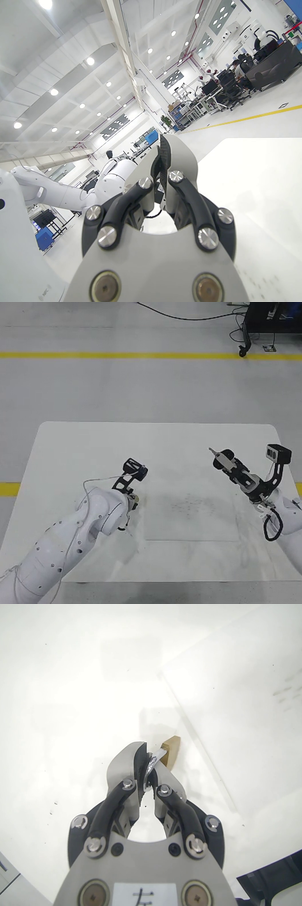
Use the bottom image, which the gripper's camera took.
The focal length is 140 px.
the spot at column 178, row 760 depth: 16.9 cm
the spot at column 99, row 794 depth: 19.4 cm
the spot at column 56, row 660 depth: 15.7 cm
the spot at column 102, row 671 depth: 15.5 cm
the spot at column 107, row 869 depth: 5.4 cm
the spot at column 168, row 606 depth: 13.2 cm
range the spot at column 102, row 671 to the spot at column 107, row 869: 18.0 cm
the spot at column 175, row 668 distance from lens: 14.6 cm
